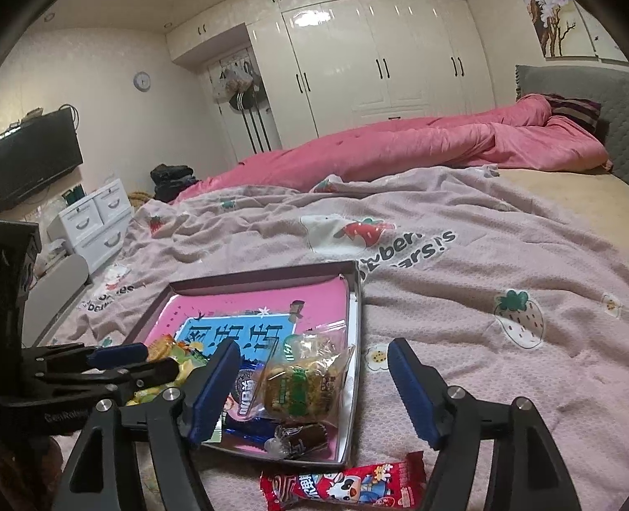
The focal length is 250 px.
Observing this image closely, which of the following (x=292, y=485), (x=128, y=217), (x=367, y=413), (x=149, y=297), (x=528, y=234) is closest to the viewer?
(x=292, y=485)

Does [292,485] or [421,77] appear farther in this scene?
[421,77]

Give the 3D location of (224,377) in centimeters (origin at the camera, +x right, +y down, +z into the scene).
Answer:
(-3.6, 4.7, 8.7)

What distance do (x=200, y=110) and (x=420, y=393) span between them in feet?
11.536

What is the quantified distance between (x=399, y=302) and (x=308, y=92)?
8.337 ft

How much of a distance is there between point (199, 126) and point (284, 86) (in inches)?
47.05

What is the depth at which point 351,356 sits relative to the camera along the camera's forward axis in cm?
19.2

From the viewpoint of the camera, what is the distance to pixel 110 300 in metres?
0.393

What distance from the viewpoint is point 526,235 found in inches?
10.12

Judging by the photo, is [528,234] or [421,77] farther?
[421,77]

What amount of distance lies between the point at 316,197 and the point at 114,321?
47.7 cm

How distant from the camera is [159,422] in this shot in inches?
2.12

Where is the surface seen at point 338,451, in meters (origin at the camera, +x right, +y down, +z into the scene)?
(0.017, 0.136, 0.137)

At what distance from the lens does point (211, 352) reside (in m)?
0.255

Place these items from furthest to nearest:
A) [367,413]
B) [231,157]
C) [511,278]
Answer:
1. [231,157]
2. [511,278]
3. [367,413]

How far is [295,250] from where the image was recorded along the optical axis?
1.347 feet

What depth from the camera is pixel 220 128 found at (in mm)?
2978

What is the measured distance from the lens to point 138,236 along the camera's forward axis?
0.656 m

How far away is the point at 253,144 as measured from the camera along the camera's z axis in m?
3.082

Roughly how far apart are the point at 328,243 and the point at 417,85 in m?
2.471

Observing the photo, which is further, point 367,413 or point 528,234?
point 528,234

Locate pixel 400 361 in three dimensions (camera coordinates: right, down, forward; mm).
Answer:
(35, 42, 92)

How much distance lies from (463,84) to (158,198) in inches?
120.34
